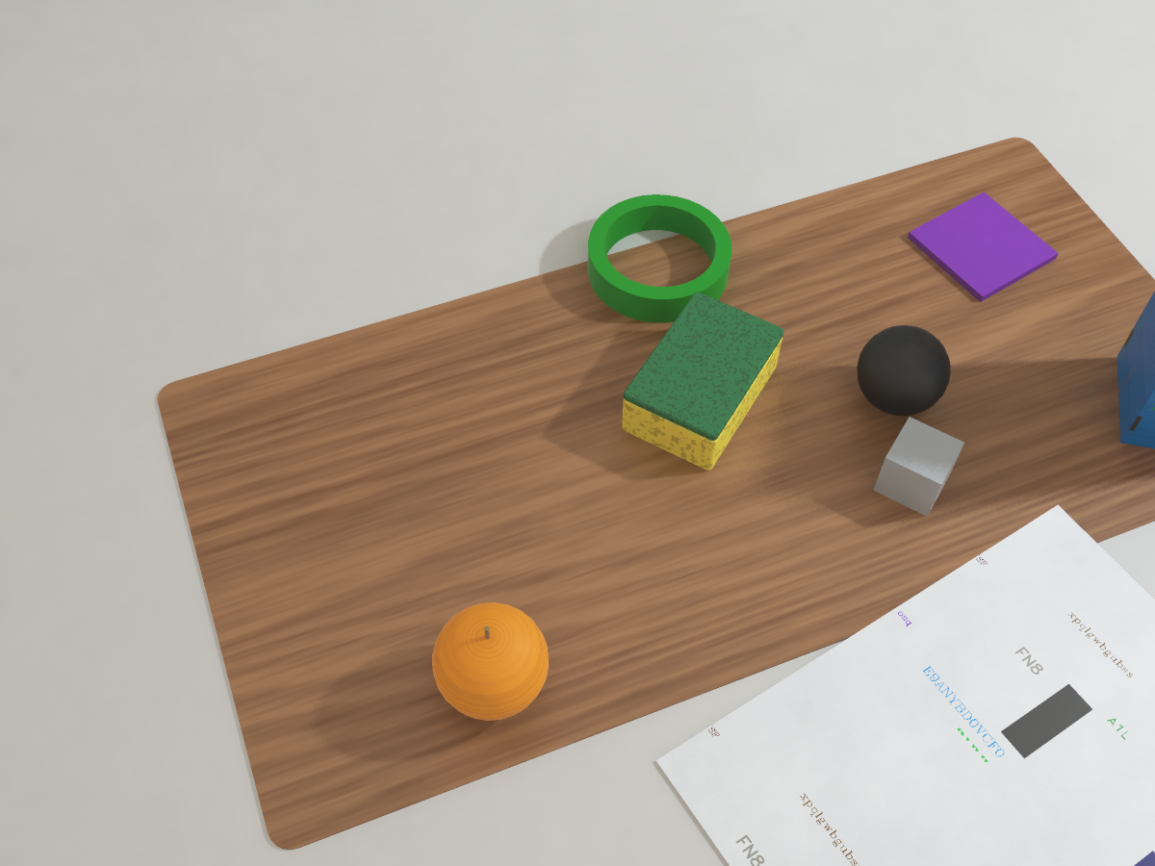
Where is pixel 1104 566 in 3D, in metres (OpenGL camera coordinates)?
(0.309, -0.078, -0.727)

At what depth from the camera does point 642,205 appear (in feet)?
2.835

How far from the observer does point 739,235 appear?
0.881m

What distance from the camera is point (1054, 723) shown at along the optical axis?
0.671m

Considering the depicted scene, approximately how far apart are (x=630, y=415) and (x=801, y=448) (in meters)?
0.110

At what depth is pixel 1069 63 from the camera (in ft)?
3.265

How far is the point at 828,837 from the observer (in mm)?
635

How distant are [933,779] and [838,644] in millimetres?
88

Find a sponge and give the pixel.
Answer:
[702,380]

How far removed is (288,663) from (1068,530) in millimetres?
463

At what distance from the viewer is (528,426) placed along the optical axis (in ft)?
2.571

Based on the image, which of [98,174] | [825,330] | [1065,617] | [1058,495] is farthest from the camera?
[98,174]

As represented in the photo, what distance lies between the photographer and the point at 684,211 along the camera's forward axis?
86.2 cm

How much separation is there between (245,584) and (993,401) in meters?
0.479

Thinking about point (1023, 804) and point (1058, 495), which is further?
point (1058, 495)

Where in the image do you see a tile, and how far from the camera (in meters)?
[982, 246], 0.868 meters

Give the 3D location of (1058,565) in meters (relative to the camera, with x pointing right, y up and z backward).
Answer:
(0.282, -0.078, -0.728)

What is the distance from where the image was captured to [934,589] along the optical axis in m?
0.718
